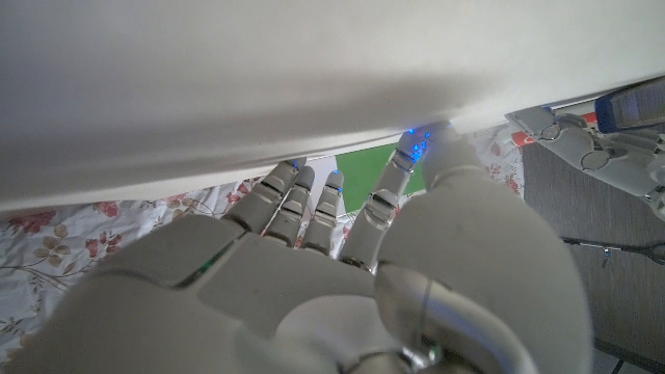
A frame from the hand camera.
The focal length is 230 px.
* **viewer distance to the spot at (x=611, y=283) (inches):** 63.8
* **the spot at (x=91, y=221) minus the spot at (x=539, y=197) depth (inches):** -58.4
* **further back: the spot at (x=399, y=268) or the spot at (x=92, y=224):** spot at (x=92, y=224)
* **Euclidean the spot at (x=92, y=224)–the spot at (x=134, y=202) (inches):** 2.9
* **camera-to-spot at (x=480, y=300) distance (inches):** 1.9
